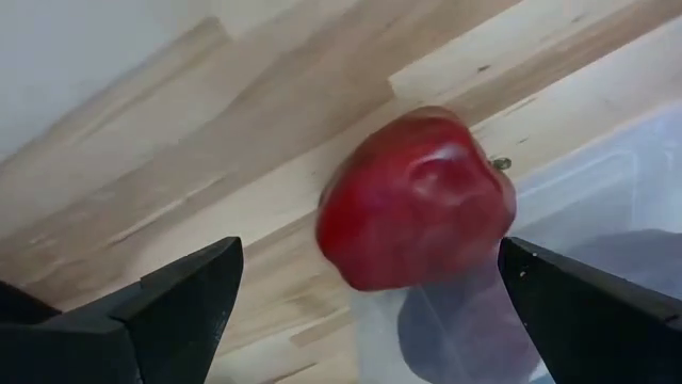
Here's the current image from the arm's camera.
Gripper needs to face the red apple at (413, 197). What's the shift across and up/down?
1.5 centimeters right, 1.2 centimeters up
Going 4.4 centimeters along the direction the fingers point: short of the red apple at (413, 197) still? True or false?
False
